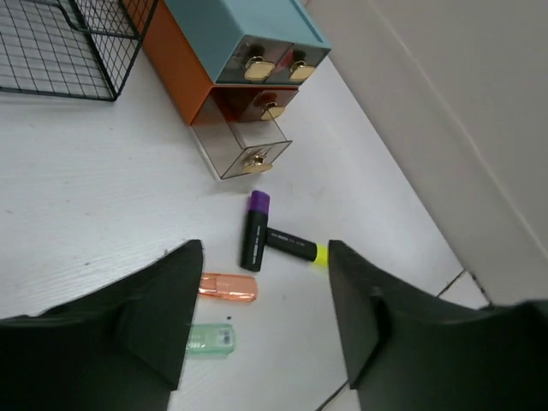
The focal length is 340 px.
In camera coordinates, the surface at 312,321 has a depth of thirty-nine centimetres.
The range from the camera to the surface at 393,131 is seventy-three centimetres.
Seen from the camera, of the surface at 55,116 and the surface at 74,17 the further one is the surface at 74,17.
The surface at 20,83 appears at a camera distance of thirty-three centimetres.
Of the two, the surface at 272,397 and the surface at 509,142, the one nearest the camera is the surface at 272,397.
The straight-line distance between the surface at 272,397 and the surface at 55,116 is thirty-five centimetres.
